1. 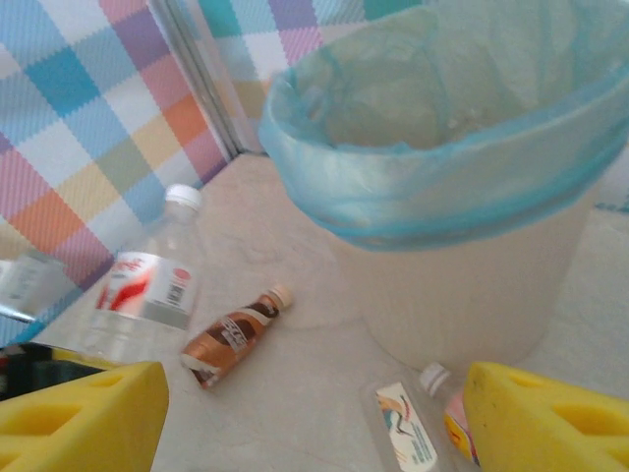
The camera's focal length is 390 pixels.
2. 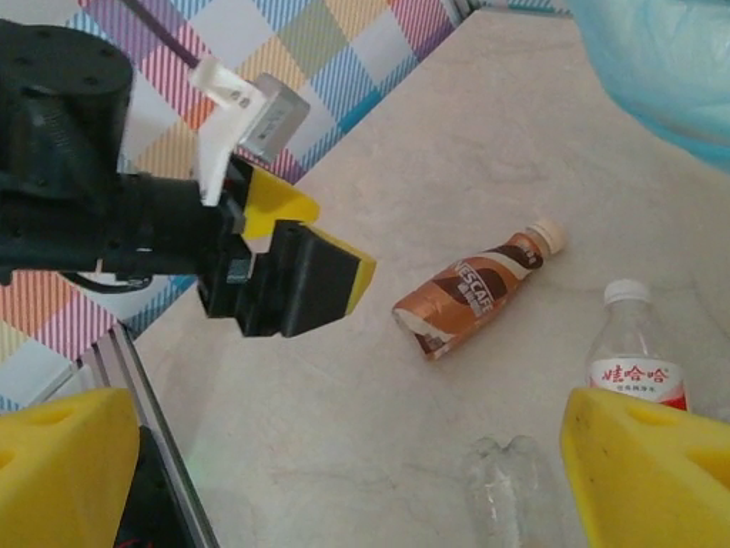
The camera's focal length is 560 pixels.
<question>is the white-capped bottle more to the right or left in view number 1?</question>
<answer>left</answer>
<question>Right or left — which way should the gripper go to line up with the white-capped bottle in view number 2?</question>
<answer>right</answer>
